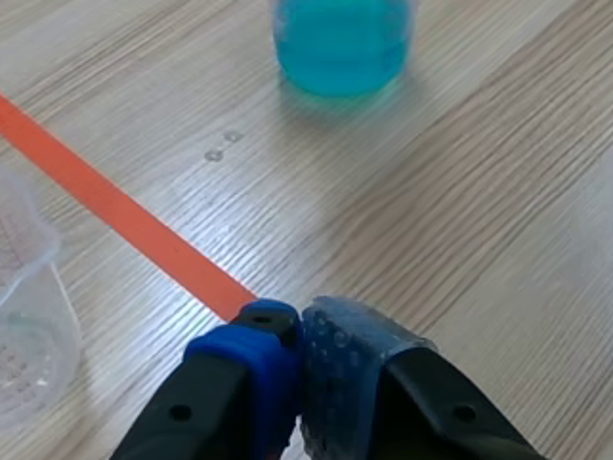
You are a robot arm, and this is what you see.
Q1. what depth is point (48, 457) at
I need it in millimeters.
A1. Close to 302 millimeters.

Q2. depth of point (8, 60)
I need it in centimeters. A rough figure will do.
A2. I'd say 46 centimeters.

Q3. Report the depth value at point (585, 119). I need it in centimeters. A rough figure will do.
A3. The depth is 44 centimeters.

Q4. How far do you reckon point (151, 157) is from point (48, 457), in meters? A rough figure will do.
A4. Just about 0.18 meters.

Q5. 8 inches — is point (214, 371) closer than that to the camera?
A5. Yep

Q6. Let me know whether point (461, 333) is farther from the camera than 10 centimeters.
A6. Yep

